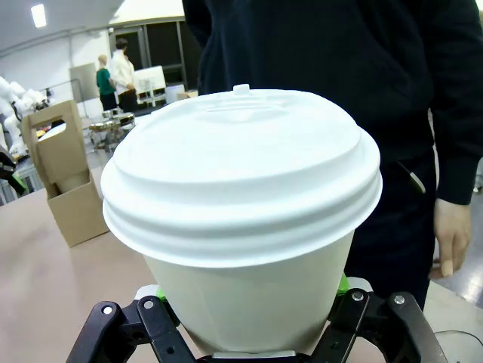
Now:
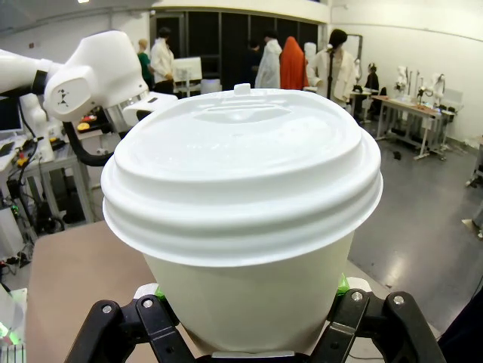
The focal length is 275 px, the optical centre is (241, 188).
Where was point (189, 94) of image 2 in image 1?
[155, 104]
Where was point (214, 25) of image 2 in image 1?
[174, 35]
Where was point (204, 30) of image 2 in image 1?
[163, 41]
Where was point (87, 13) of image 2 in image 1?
[47, 39]
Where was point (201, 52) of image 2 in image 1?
[163, 63]
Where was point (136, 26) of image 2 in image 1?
[96, 45]
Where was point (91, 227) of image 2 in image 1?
[17, 201]
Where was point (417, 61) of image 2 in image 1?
hidden
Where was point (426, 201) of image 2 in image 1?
hidden
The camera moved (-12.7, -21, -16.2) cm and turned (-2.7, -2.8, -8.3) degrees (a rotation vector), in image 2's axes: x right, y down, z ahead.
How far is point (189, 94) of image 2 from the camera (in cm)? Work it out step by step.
Same point in image 1: (155, 104)
Lens distortion: too large to triangulate
Depth ≈ 497.1 cm
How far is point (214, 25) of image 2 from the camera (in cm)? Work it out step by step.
Same point in image 1: (174, 35)
Lens distortion: too large to triangulate
Depth ≈ 566.3 cm
